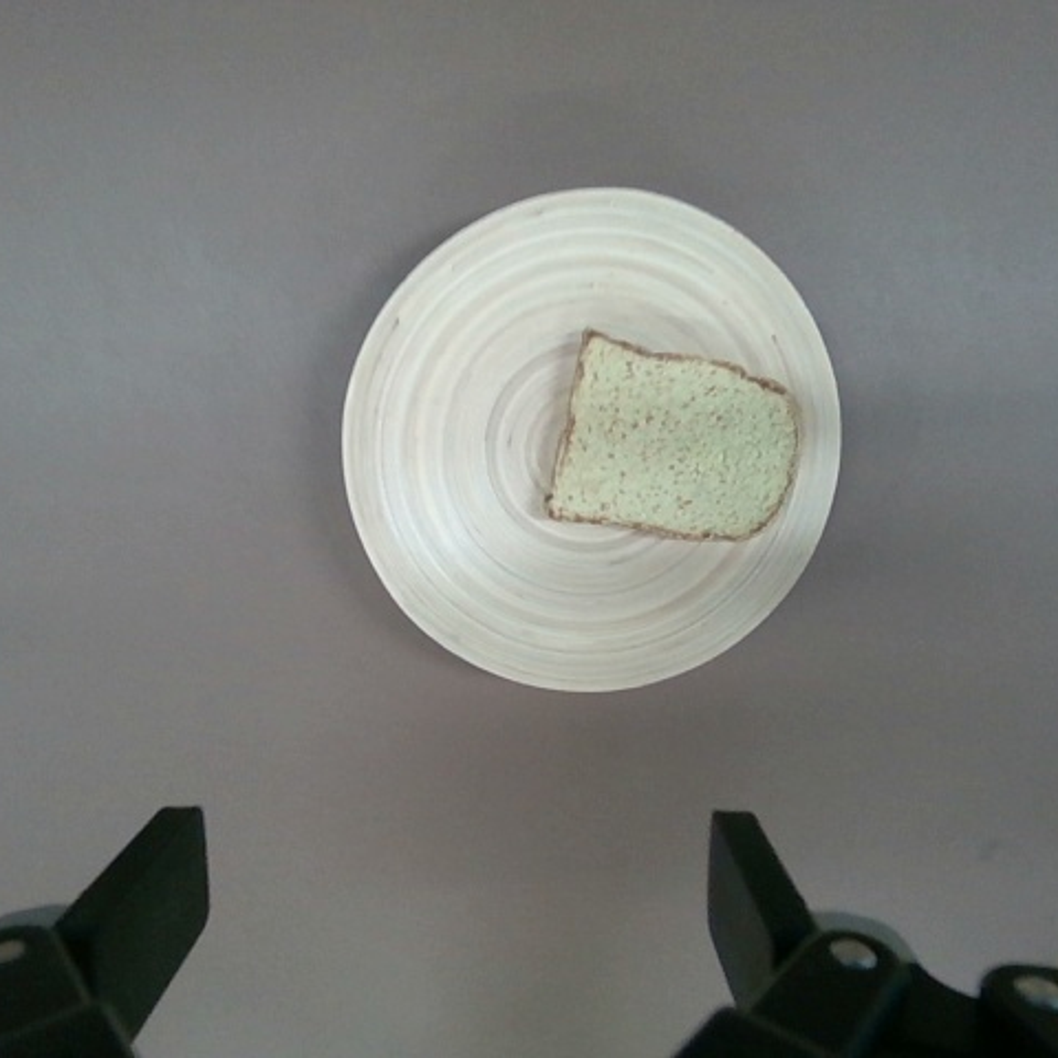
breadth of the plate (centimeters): 30.5
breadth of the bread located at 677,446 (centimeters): 14.2
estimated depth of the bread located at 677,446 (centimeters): 52.6
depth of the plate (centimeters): 52.4
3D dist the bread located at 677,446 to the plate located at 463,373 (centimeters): 13.9
